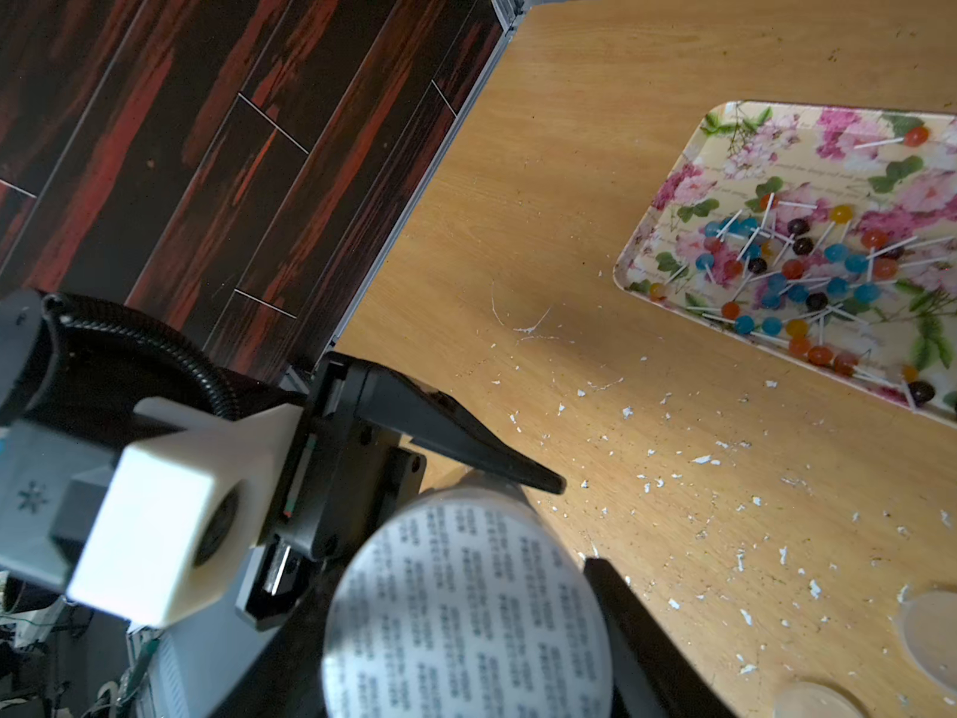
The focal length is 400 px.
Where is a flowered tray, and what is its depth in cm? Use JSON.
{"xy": [925, 332], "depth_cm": 29.3}
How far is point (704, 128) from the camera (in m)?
0.43
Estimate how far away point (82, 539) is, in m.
0.08
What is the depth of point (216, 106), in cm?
52.1
